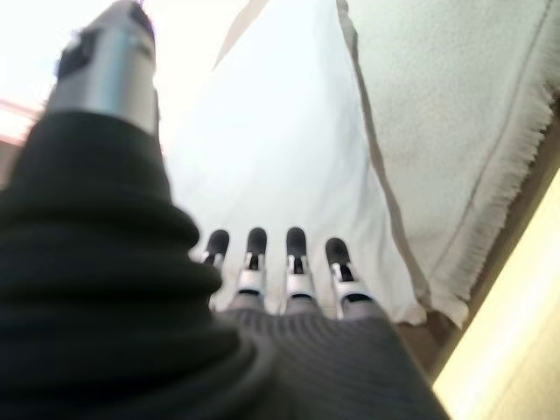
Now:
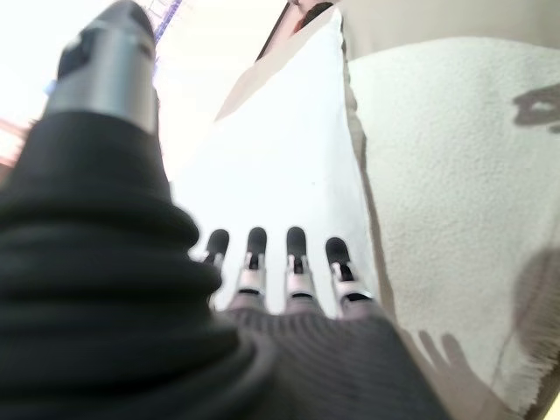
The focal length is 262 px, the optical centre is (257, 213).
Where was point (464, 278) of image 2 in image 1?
[446, 142]
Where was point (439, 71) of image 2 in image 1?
out of view
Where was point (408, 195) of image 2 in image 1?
[396, 79]
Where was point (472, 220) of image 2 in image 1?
[453, 90]
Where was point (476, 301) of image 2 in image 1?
[457, 159]
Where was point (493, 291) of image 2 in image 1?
[472, 149]
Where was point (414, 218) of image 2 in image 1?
[402, 98]
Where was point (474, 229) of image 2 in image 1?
[454, 98]
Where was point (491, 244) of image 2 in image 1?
[469, 108]
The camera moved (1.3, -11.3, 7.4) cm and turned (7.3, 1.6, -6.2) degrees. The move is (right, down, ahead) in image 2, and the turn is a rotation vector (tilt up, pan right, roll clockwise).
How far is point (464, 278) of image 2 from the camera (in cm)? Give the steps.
Same point in image 1: (446, 142)
Lens distortion: small
With the camera's turn undone = (446, 142) rotated by (-7.3, -1.6, 6.2) degrees = (436, 197)
Shift in y = 197 - 278 = -81 px
Pixels from centre = 197 - 213 = -16 px
Depth = (focal length * move down - pixels from centre * move ahead) / shift = (262 * (-11.3) - (-16) * 7.4) / (-81) = (-2960.6 - (-118.4)) / (-81) = -2842.2 / (-81) = 35.1 cm
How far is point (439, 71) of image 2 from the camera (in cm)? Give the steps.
Same point in image 1: out of view, so can't triangulate
Estimated depth ≈ 40.4 cm
